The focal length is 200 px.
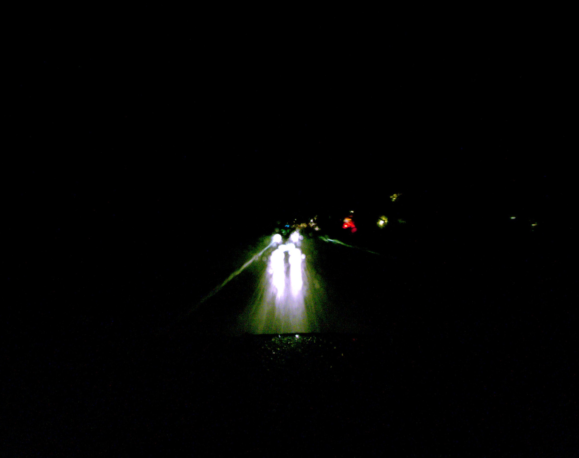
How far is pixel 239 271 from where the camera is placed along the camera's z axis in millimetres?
7743

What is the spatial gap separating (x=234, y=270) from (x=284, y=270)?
192 cm

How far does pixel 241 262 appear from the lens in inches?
385

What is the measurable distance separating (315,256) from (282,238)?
17.6ft

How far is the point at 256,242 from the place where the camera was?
64.2 ft

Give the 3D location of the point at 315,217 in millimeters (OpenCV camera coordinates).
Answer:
(7038, -3915, 58721)

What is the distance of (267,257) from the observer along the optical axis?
40.4 feet

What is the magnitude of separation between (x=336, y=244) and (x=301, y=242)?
475 centimetres

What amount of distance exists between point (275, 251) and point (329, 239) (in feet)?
34.5

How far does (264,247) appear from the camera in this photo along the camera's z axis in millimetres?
17508

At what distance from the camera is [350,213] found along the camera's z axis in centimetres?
1809

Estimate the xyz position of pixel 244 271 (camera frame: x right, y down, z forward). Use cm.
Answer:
(-190, 164, 839)

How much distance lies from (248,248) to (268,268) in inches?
265

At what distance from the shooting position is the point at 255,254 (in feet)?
42.0

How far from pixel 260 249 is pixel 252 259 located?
490 centimetres

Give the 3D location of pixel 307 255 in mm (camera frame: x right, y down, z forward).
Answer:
(973, 1466, 12092)

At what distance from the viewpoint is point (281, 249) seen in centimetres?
1621

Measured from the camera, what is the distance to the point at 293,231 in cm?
1920
